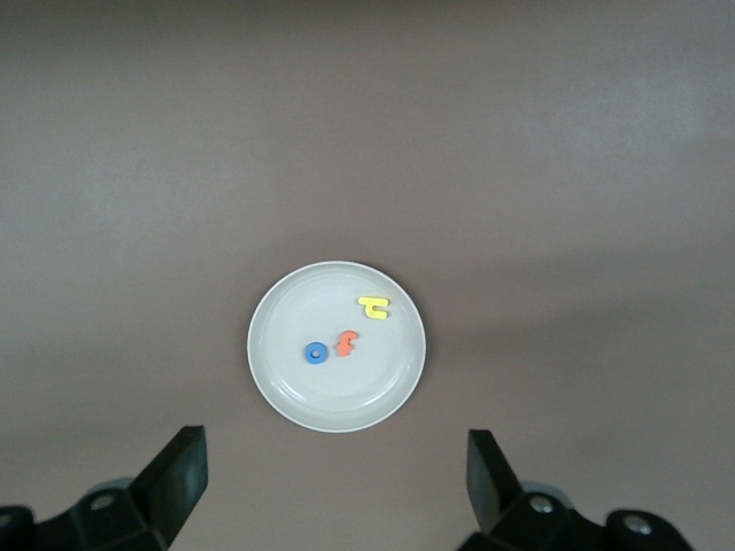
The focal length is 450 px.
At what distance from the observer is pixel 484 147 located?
488mm

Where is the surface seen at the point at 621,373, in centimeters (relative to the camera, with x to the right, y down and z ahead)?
(30.2, 11.6, 52.9)

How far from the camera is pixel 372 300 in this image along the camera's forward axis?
0.503m

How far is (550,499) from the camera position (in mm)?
104

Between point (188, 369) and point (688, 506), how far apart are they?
642mm

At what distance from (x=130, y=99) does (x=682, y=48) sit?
599 mm

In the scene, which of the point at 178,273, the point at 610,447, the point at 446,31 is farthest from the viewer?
the point at 610,447

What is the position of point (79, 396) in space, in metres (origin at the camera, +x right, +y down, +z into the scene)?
(-0.345, 0.142, 0.523)

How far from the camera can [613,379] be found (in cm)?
53.0

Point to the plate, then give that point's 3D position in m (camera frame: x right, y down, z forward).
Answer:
[334, 396], at (-0.042, 0.140, 0.522)

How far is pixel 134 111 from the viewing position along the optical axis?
0.476 metres

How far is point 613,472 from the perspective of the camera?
54.7 cm

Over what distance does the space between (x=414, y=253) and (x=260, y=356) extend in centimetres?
21.0

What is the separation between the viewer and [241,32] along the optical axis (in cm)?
46.6

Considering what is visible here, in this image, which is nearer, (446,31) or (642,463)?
(446,31)

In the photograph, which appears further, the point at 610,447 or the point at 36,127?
the point at 610,447

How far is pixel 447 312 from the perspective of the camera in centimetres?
51.5

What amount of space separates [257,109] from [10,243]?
317 mm
